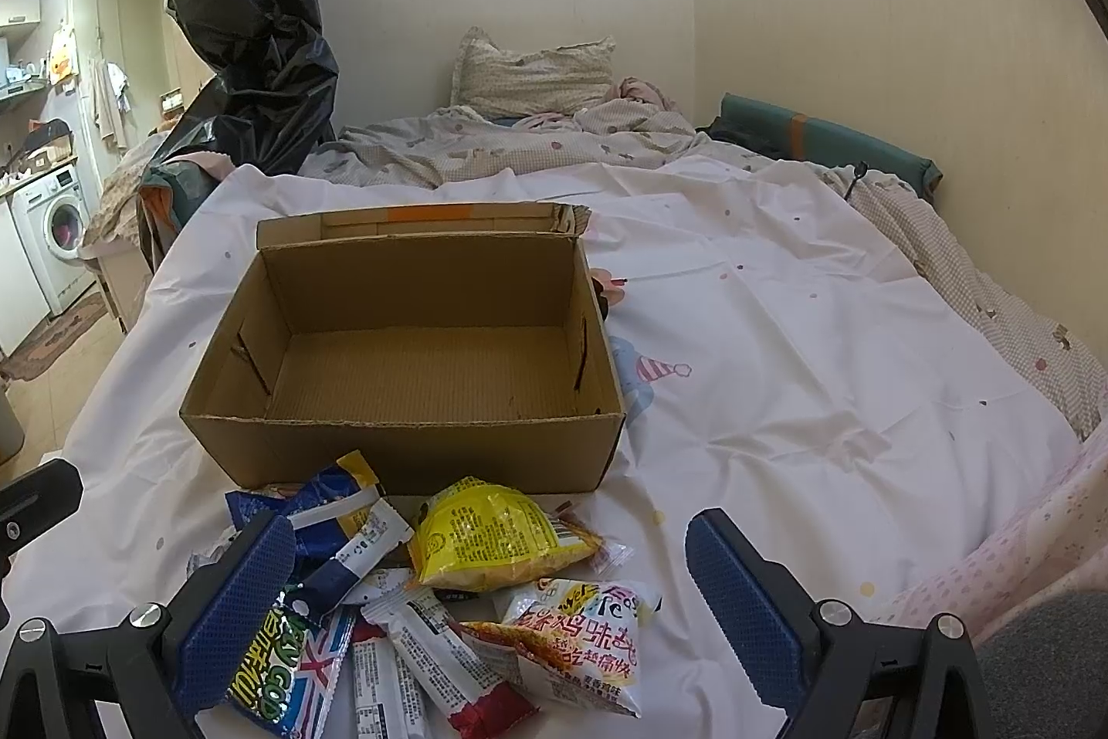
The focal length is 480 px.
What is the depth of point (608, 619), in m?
0.183
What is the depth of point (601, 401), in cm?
30.7
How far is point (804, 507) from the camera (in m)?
0.269
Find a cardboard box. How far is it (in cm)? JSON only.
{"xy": [434, 340], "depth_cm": 44.0}
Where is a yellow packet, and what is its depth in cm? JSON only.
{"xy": [481, 535], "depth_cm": 24.6}
